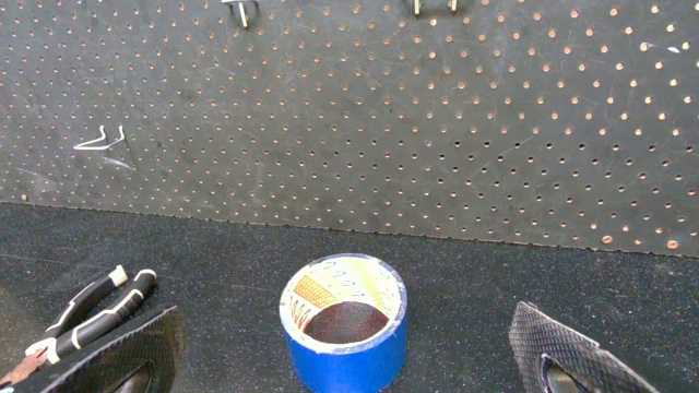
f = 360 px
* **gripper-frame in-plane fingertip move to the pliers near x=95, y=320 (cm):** left by 21.5, down by 15.6
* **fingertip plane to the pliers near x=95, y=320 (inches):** 5.4
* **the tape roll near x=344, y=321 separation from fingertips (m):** 0.202
